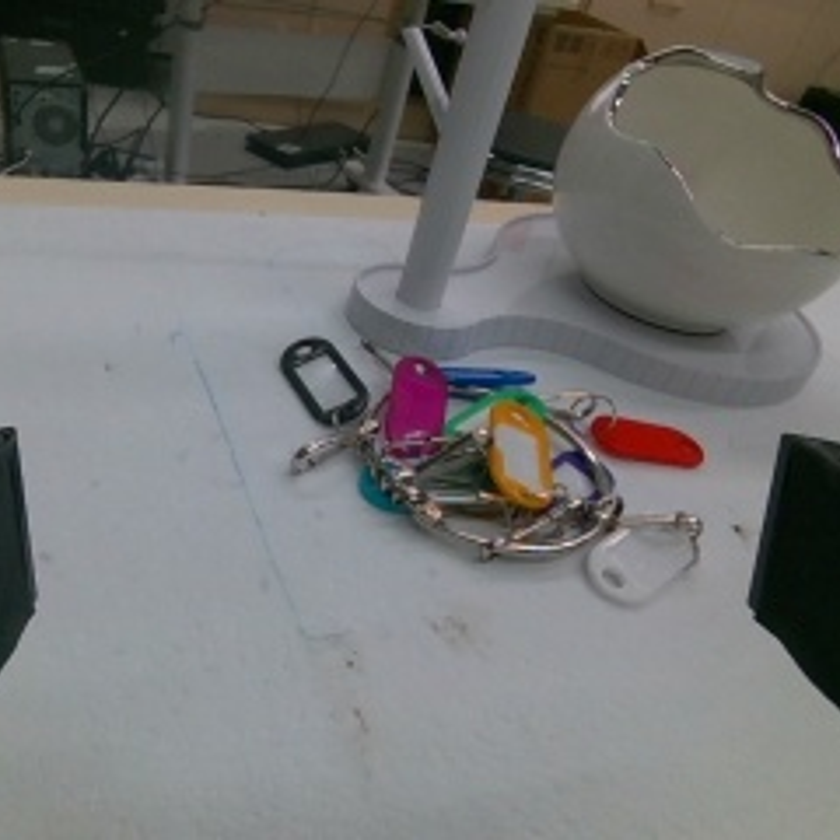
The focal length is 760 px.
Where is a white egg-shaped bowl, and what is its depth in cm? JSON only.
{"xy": [729, 197], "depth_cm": 38.9}
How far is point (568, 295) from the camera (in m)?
0.363
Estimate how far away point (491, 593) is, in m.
0.226
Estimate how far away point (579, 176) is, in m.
0.337
